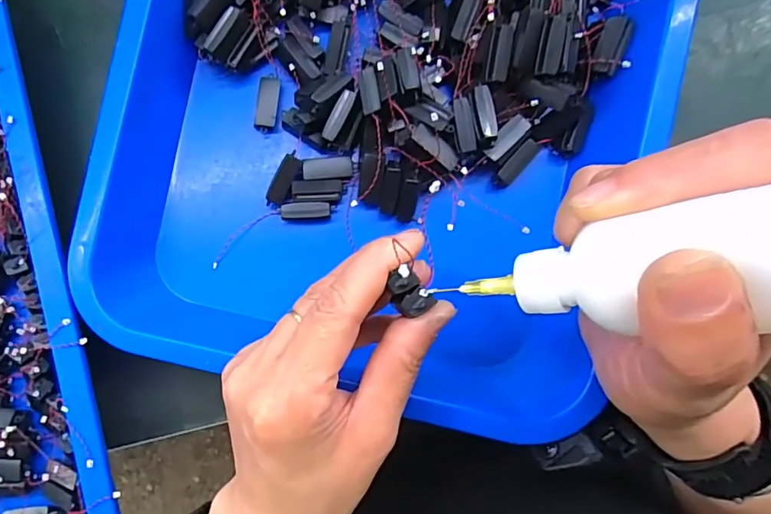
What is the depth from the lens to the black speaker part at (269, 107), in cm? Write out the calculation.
Opposite edges: (271, 75), (264, 132)
True span across the line of sight ≈ 3.2 cm
Span in pixels = √((271 − 264)² + (132 − 75)²) = 57 px
Focal length ≈ 510 px
Distance = focal length × true span / span in pixels = 510 × 3.2 / 57 = 28.6 cm
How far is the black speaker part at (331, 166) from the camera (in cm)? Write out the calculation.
Opposite edges: (302, 168), (354, 167)
True span across the line of sight ≈ 2.9 cm
Span in pixels = √((354 − 302)² + (168 − 167)²) = 52 px
Distance = focal length × true span / span in pixels = 510 × 2.9 / 52 = 28.4 cm
